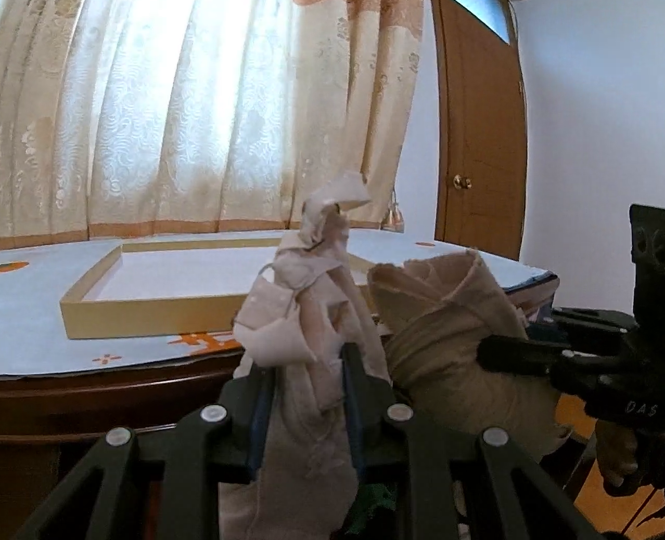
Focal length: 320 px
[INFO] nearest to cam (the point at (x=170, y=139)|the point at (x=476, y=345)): point at (x=476, y=345)
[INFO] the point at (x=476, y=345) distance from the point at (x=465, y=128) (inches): 52.1
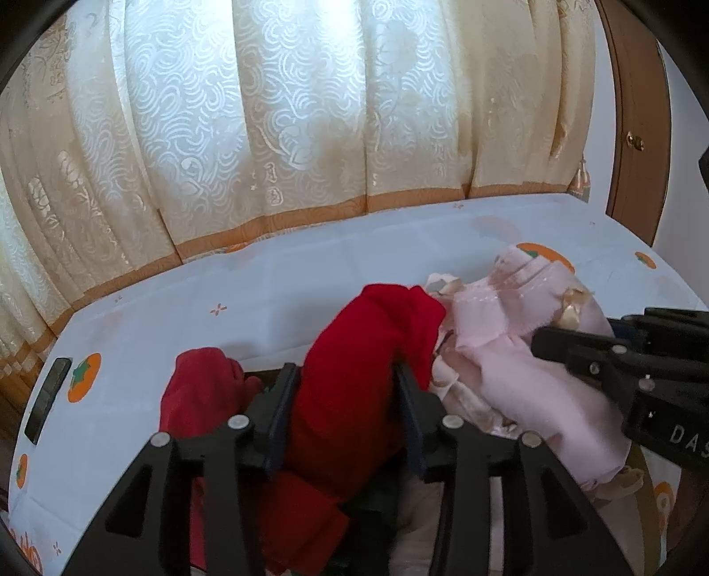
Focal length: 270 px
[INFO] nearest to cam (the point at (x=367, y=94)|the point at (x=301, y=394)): point at (x=301, y=394)
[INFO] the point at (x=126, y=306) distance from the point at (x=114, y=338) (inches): 2.9
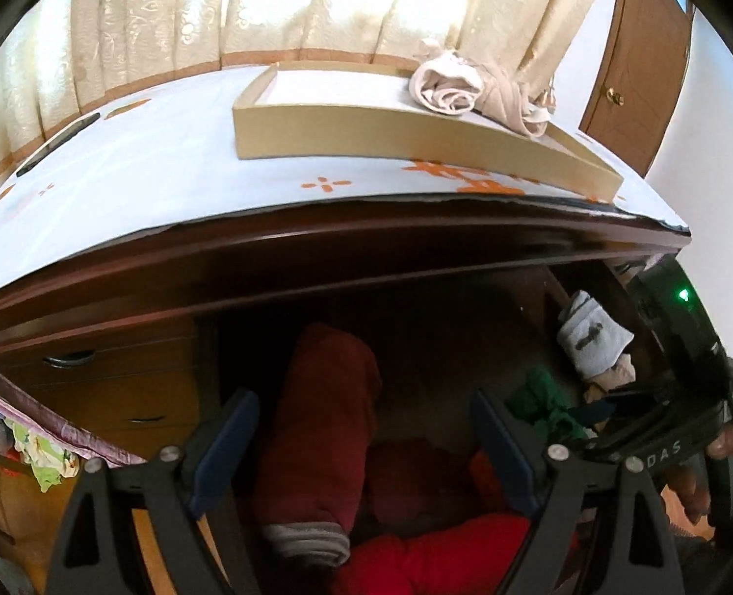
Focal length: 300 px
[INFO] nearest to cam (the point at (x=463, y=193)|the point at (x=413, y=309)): point at (x=463, y=193)
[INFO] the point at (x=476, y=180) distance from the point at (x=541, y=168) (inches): 2.6
